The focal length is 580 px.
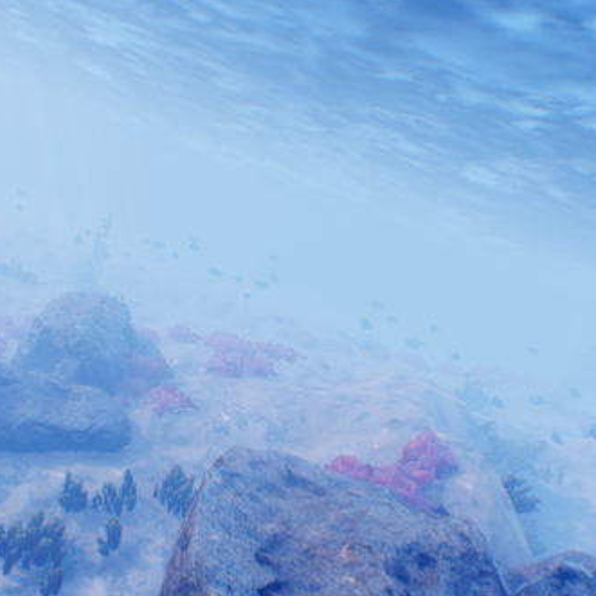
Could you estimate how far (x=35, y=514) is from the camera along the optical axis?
999 cm

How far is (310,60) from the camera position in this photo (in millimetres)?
21484

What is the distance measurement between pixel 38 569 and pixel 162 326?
20885mm

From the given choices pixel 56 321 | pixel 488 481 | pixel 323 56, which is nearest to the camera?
pixel 488 481

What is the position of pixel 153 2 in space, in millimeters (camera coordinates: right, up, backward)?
(-5177, 10274, -20653)

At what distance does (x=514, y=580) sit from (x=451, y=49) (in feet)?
43.7

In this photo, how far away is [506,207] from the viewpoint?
1526 inches

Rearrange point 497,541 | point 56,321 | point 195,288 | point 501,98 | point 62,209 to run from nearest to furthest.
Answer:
point 497,541, point 56,321, point 501,98, point 195,288, point 62,209

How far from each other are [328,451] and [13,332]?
1431 centimetres

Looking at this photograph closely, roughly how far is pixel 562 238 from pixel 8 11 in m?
38.0

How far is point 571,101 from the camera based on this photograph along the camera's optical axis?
17.6 metres

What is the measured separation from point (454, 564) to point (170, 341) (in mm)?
20373

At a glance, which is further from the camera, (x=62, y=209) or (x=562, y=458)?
(x=62, y=209)

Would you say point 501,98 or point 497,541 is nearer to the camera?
point 497,541

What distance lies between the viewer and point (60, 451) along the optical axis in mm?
12972

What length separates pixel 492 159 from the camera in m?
27.3

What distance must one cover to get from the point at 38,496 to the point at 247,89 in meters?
23.2

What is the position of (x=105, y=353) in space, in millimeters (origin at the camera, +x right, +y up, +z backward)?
(-5758, -1689, -16454)

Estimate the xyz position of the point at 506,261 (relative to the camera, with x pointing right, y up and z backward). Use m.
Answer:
(27.30, 4.38, -81.18)

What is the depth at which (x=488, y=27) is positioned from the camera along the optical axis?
1469 centimetres

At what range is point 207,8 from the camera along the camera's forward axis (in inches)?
766

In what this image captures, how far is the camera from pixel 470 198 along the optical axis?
39.9 m

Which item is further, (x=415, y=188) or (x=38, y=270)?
(x=415, y=188)
